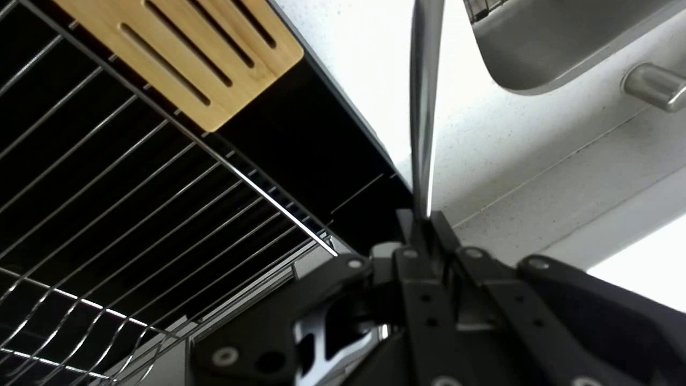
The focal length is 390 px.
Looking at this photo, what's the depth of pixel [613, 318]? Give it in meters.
0.10 meters
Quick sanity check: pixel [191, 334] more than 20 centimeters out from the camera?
yep
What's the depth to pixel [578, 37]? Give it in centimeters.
48 centimeters
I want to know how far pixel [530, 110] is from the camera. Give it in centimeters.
50 centimeters
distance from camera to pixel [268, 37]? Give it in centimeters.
18 centimeters
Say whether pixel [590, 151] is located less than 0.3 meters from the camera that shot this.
nope
